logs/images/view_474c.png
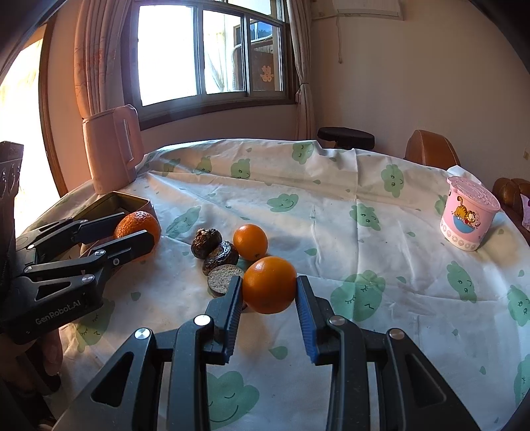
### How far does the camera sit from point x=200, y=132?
Roughly 51.5 inches

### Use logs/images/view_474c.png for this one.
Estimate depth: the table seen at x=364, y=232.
Roughly 9.3 inches

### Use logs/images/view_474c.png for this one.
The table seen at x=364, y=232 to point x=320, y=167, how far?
Roughly 6.0 inches

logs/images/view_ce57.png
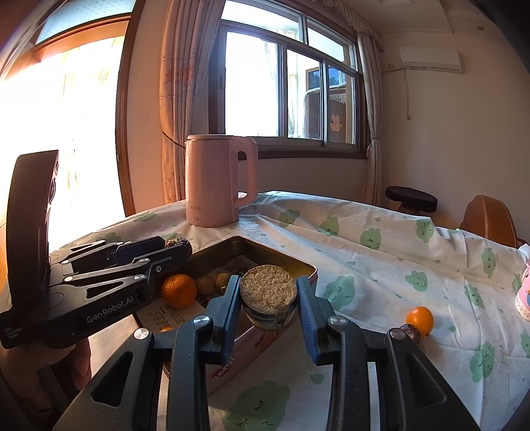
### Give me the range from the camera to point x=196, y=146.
Roughly 15.9 inches

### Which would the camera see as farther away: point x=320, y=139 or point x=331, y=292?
Point x=320, y=139

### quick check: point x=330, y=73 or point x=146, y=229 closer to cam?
Point x=146, y=229

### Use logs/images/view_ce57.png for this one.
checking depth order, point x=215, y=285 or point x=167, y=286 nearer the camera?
Point x=167, y=286

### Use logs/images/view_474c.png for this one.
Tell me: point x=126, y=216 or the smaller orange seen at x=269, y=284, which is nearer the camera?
The smaller orange seen at x=269, y=284

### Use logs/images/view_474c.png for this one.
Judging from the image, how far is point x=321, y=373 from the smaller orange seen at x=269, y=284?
Roughly 3.2 inches

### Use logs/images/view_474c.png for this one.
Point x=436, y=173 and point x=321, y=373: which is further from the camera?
Point x=436, y=173

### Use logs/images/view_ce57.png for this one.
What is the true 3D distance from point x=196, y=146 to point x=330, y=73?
Roughly 78.1 inches

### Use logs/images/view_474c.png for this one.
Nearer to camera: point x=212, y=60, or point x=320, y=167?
Point x=320, y=167

